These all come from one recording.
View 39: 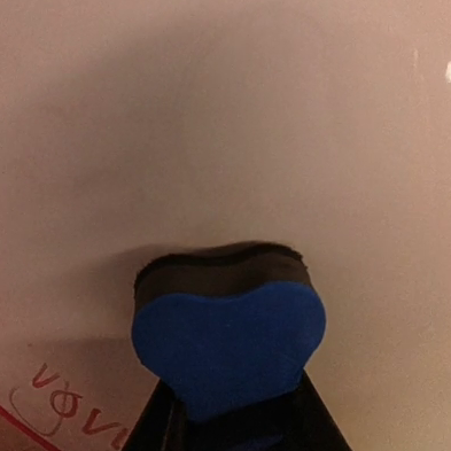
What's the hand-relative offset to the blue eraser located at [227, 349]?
left 0.001m, up 0.026m, back 0.010m
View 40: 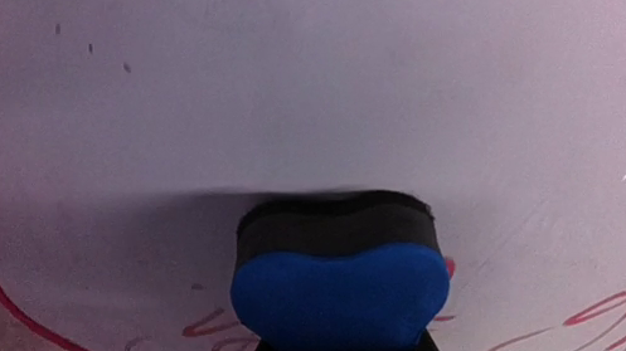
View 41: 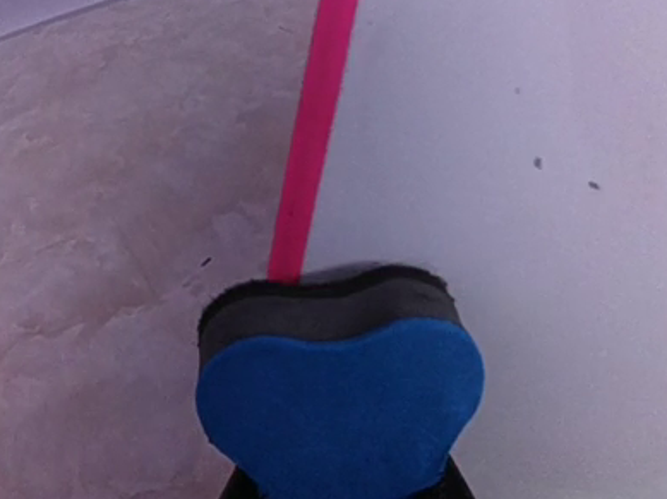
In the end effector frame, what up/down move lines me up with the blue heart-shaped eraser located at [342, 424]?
up 0.023m
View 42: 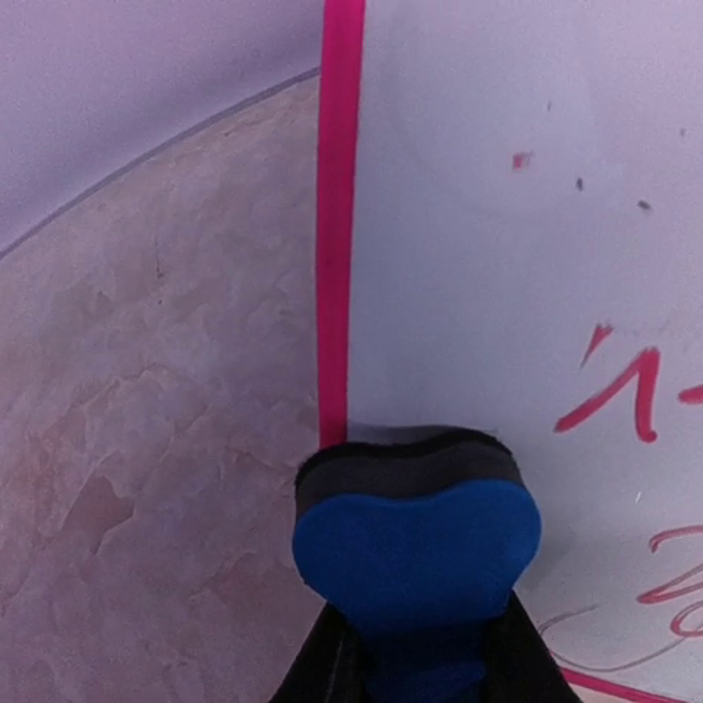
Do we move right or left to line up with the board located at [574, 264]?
right
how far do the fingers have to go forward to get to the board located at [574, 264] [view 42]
0.008m
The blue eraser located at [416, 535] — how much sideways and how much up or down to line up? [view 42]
left 0.001m, up 0.031m
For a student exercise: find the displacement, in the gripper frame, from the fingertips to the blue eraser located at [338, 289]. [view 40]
left 0.001m, up 0.030m, back 0.011m
